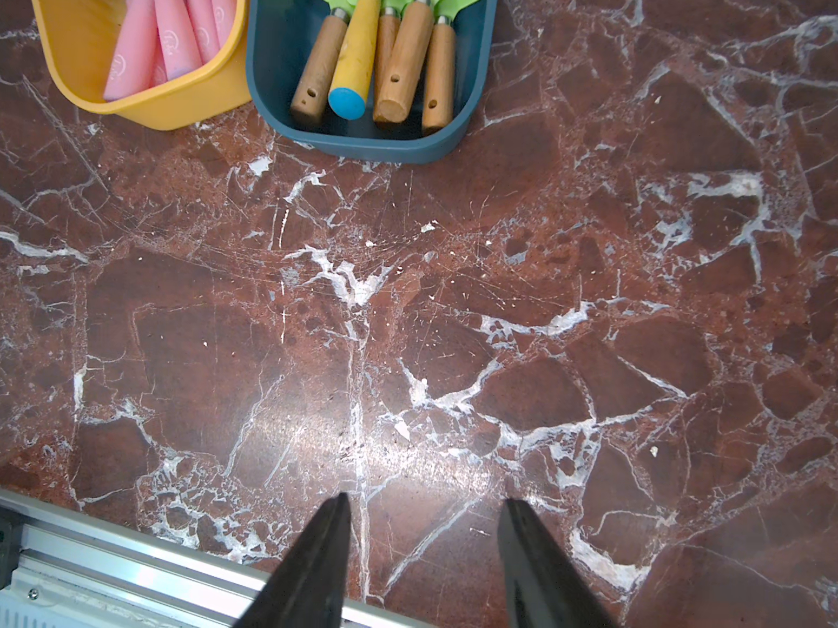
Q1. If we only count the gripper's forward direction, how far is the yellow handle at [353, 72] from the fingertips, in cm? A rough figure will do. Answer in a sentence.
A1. For the fingertips to be even with the yellow handle at [353, 72], the arm must advance 23 centimeters.

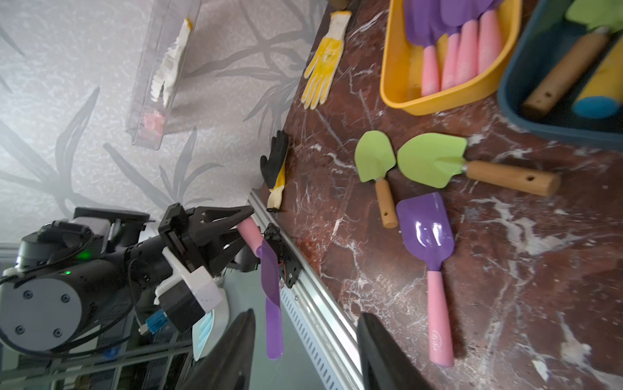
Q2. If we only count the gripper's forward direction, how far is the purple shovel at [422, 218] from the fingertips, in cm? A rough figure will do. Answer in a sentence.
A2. For the fingertips to be even with the purple shovel at [422, 218], the arm must advance 21 centimeters.

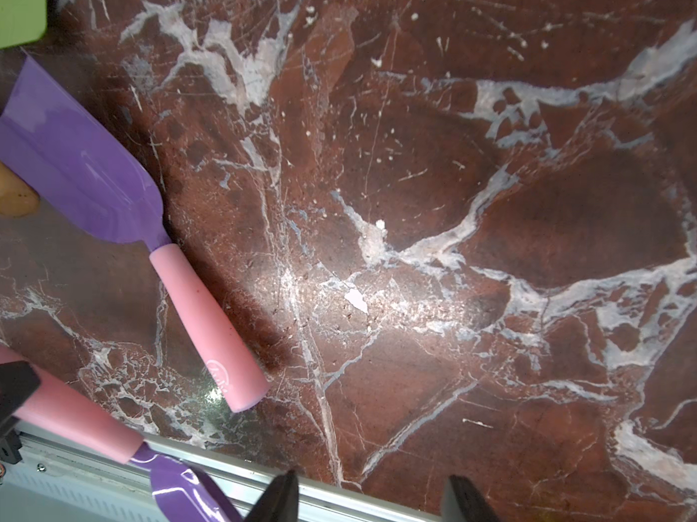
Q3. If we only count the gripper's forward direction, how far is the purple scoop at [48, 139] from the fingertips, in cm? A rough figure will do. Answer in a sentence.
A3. For the fingertips to be even with the purple scoop at [48, 139], the arm must advance 14 centimeters.

